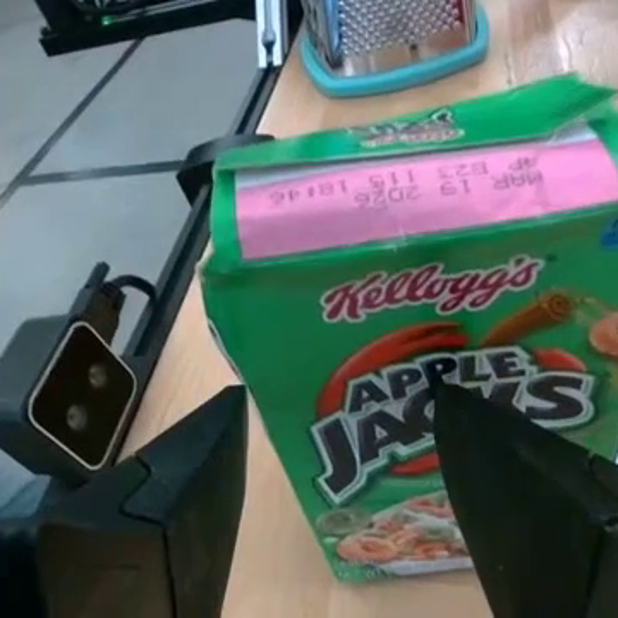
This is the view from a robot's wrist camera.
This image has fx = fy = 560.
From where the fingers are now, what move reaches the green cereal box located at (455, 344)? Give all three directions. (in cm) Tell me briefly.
1.8 centimetres right, 1.8 centimetres up and 1.0 centimetres back, gripper frame.
